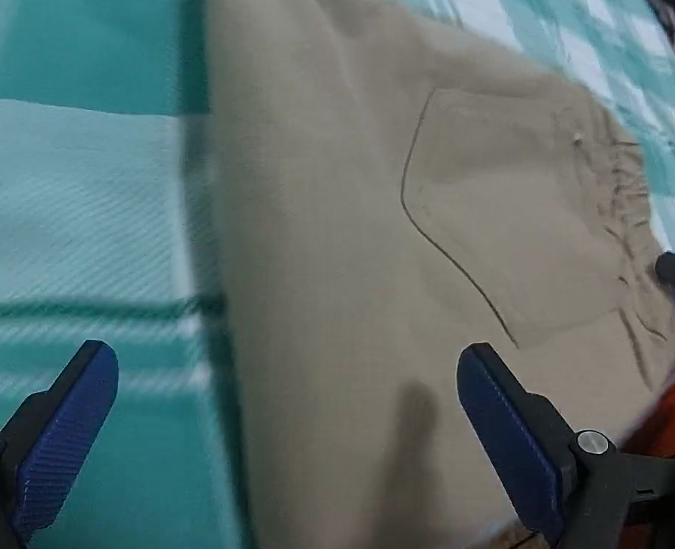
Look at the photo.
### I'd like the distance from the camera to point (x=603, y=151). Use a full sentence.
The photo places point (x=603, y=151) at a depth of 0.262 metres.

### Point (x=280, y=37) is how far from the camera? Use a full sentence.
As far as I can tell, point (x=280, y=37) is 0.146 metres from the camera.

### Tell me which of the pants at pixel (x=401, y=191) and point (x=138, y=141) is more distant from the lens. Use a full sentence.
Given the pants at pixel (x=401, y=191) and point (x=138, y=141), the farther one from the lens is the pants at pixel (x=401, y=191).

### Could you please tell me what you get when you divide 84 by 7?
Dividing 84 by 7 gives 12.

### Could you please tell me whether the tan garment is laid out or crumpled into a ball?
Laid out mostly flat

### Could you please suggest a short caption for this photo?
Tan garment on checked fabric

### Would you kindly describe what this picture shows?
A tan garment with a patch pocket and a gathered waistband lies on green and white checked fabric, with a gripper's dark blue-padded fingers in the foreground.

